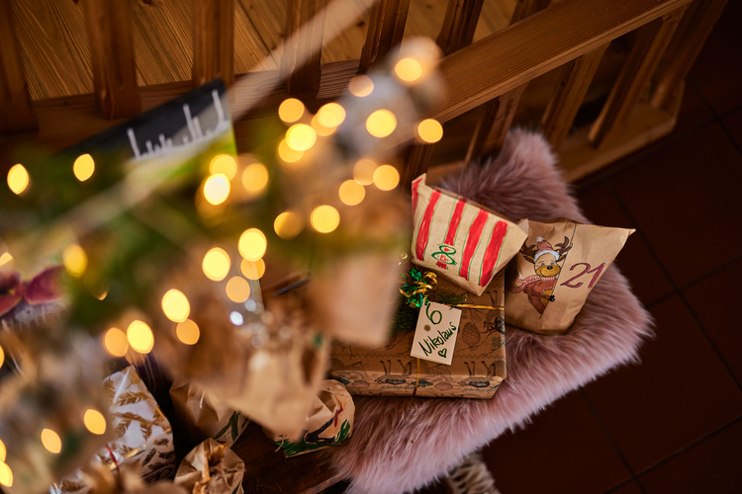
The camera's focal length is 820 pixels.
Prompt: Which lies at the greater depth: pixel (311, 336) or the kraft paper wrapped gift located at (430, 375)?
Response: The kraft paper wrapped gift located at (430, 375) is more distant.

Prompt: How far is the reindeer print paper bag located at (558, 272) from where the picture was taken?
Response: I'd estimate 972 millimetres.

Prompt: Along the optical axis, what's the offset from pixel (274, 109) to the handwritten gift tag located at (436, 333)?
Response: 175 millimetres more distance.

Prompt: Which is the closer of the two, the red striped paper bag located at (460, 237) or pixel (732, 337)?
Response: The red striped paper bag located at (460, 237), I think.

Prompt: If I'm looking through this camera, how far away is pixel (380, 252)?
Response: Maybe 600 millimetres.

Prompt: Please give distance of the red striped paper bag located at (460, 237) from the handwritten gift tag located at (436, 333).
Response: Around 118 millimetres.

